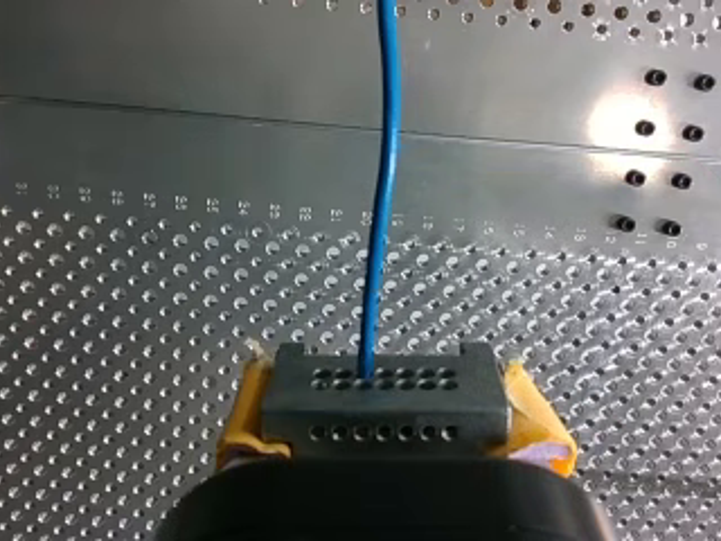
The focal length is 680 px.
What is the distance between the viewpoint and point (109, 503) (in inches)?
19.79

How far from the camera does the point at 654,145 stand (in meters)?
0.425

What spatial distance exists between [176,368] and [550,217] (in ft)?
0.896

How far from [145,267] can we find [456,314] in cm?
21.0

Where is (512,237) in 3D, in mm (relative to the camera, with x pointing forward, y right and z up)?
(443, 100, 21)

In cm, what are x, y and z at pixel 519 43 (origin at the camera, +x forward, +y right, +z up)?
(41.0, 9.5, 13.5)

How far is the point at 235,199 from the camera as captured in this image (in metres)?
0.439

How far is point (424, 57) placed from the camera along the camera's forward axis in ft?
1.352

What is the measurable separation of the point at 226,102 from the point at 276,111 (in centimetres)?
3.1

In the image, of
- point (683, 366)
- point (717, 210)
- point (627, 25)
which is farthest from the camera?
point (683, 366)

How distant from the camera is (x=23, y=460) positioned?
49.5 cm

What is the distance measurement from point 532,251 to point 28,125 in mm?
329

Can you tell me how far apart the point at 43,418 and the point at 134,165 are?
0.641ft

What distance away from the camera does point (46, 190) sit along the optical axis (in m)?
0.439

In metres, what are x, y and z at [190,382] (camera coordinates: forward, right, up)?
(0.475, -0.119, -0.078)

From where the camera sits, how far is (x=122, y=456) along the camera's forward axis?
49.3cm

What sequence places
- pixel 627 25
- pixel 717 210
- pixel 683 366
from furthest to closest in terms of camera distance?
1. pixel 683 366
2. pixel 717 210
3. pixel 627 25

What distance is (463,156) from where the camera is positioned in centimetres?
42.9

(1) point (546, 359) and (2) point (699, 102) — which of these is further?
(1) point (546, 359)

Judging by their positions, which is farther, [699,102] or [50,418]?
[50,418]

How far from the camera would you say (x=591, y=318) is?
45.8cm

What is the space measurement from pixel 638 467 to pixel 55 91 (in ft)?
1.538
